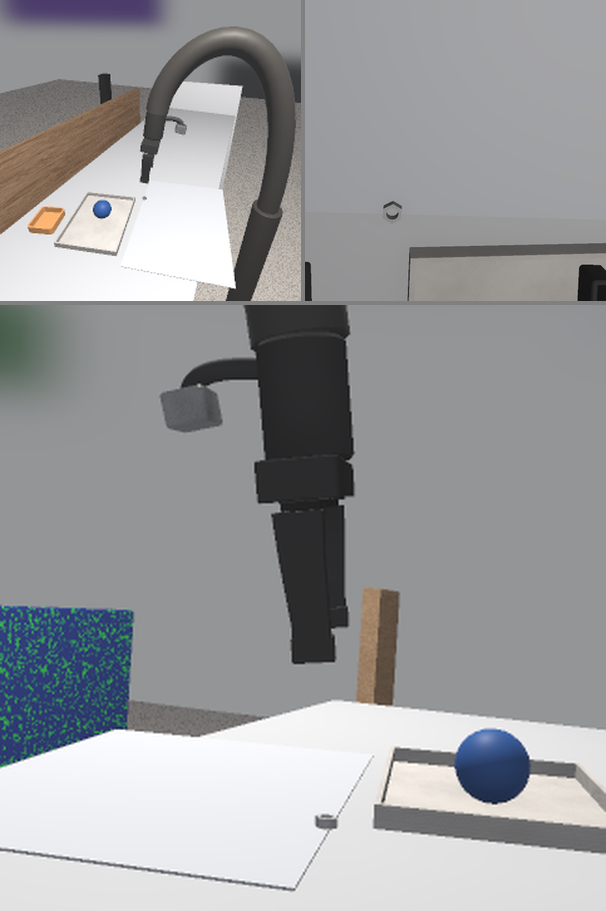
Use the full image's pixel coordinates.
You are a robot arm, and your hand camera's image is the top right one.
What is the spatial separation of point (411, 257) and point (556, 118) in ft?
0.472

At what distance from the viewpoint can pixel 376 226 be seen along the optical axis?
273mm

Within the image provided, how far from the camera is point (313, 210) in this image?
0.261 metres

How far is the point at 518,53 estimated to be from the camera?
0.849ft

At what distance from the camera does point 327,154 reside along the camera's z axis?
0.833 feet

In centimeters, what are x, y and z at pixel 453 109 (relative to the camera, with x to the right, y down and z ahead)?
(-0.1, -2.8, 26.1)

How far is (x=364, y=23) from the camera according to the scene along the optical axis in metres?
0.239

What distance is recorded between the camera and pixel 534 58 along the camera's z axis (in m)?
0.261

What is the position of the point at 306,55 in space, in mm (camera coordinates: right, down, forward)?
(-94, -60, 238)

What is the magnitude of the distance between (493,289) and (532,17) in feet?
0.674

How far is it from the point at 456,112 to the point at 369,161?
68mm

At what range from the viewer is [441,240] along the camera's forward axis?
0.283 m

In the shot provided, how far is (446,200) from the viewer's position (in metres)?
0.275

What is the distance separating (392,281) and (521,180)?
0.405 feet

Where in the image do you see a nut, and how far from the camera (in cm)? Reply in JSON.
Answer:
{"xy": [392, 217], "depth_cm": 26.7}
